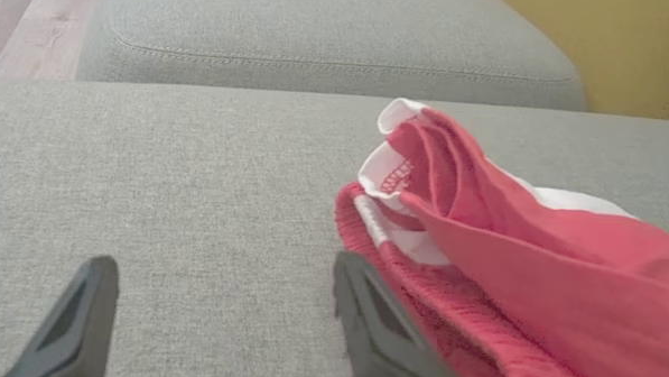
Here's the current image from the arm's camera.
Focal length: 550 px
Is it the case that the spot at (513, 136) is closer to the camera than the spot at (383, 255)? Yes or no?
no

For the spot at (57, 291) and the spot at (369, 85), which is farther from the camera? Tell me briefly.
The spot at (369, 85).

I want to know how far the spot at (566, 260) is from the camera. Give it in mm. No need to be exact. Tell me briefly.
Roughly 139 mm from the viewpoint.

How far is the spot at (465, 91) from me, looking through this camera (mm)? No need to be exact. Tell me briefly.
Roughly 617 mm from the viewpoint.

For the log: distance between the spot at (465, 91) and the spot at (369, 85) (mm)? No need to be exact. Tell me briefly.
Roughly 106 mm in a straight line.

Measure the spot at (521, 222) to the spot at (383, 255), straight line. Give it in mm. No need to be exact. Tell me briefly.
Somewhere around 43 mm.

How far does the camera sit from the spot at (521, 222) (mm)? No need to be exact. Tell me briefly.
157 mm.

